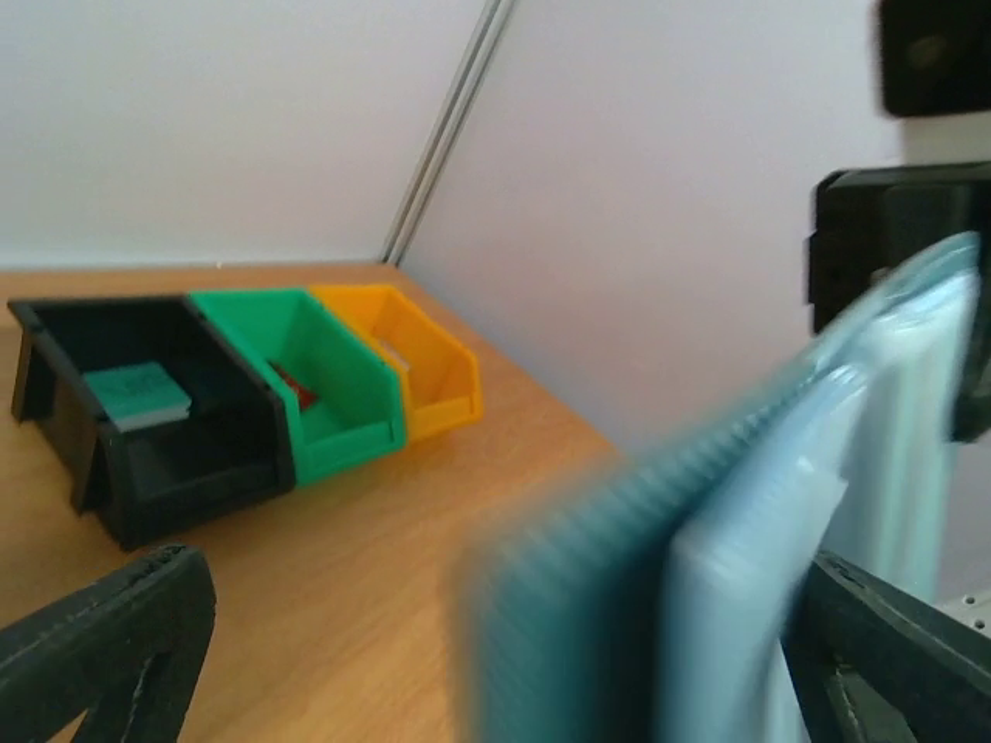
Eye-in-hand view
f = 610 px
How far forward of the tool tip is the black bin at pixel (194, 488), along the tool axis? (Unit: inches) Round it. 9 inches more.
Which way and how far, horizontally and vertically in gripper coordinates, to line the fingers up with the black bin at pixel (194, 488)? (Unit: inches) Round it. The gripper should go 8 inches to the left and 6 inches down.
